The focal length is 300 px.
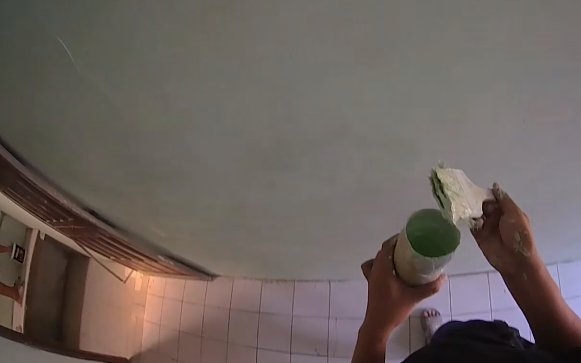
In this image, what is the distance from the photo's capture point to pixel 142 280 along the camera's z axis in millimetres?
2162

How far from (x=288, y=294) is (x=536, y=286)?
4.868 feet

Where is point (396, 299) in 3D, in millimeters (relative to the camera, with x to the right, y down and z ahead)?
(150, 175, 387)

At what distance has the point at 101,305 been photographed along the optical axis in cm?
217.0

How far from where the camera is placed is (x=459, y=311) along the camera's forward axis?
120.8 centimetres

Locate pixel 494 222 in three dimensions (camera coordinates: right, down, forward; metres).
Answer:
(0.285, 0.058, 0.342)

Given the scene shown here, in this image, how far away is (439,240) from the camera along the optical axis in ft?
1.417

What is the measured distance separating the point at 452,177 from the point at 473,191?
44mm

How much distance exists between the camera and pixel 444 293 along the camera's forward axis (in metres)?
1.244

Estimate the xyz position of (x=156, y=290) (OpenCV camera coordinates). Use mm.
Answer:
(-1100, 806, 2043)

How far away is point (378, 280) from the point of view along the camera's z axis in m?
0.417

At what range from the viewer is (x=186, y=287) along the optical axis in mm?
1961

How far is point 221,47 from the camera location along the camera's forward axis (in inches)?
20.78

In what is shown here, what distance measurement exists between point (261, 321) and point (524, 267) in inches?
61.50

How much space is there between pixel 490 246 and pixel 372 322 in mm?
207

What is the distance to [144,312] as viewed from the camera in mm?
1965

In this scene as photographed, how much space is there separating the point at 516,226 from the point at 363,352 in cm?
29.2
